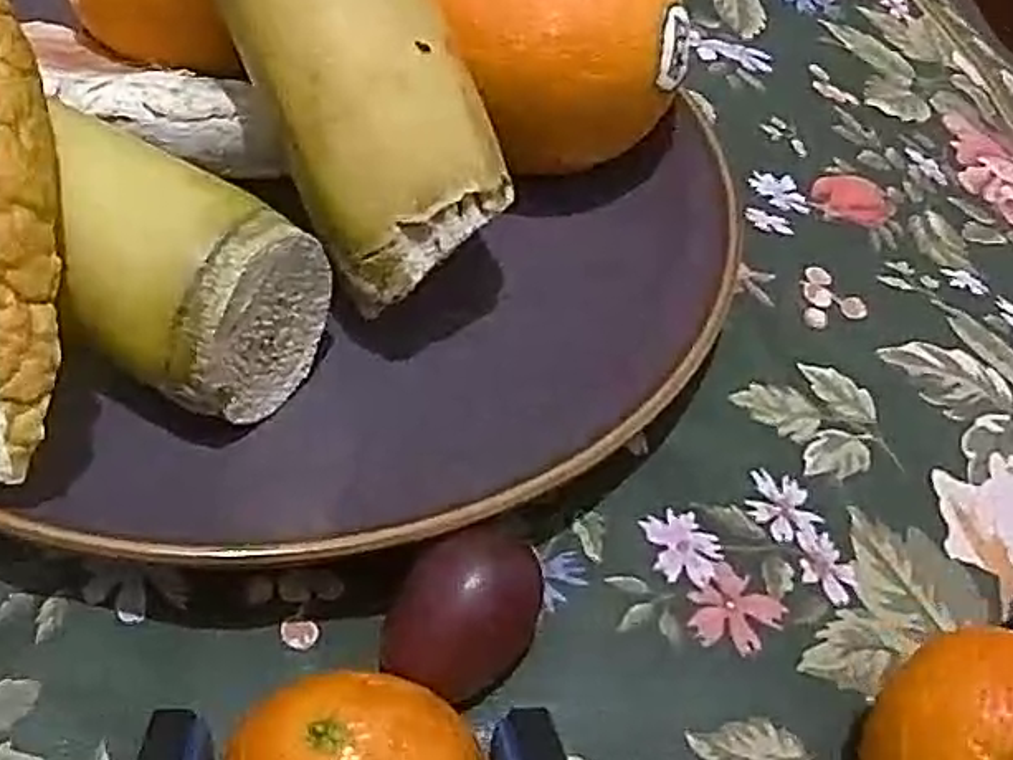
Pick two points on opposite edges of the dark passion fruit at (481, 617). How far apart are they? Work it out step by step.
Real span ≈ 2.0 cm
Edge pixels: (404, 579), (532, 643)
Span in the image = √((532 − 404)² + (643 − 579)²) = 143 px
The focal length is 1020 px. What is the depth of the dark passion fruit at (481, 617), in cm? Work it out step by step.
Depth = focal length × real span / span in the image = 1020 × 2.0 / 143 = 14.3 cm
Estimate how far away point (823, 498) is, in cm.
16.4
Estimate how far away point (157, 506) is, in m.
0.15
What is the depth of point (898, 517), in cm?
16.2
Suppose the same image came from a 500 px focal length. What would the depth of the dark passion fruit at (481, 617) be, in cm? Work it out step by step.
Depth = focal length × real span / span in the image = 500 × 2.0 / 143 = 7.0 cm
